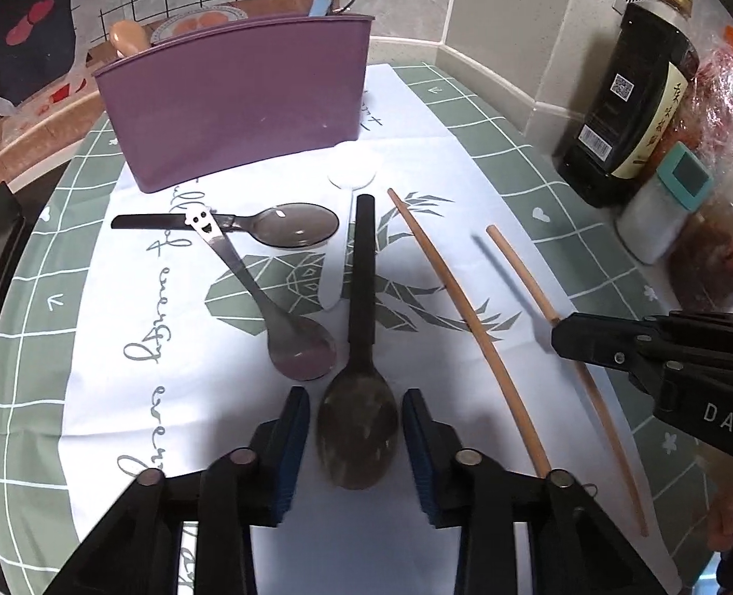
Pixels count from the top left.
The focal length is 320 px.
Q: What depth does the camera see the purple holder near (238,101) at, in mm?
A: The camera is 168 mm from the purple holder near (238,101).
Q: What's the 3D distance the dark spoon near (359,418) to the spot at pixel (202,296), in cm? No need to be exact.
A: That's roughly 10 cm.
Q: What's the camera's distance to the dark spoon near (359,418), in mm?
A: 118 mm or so.
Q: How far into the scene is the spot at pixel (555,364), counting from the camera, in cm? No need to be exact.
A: Around 15 cm.
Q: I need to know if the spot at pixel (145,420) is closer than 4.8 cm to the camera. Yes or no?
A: no
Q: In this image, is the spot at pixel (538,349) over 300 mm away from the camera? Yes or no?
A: no
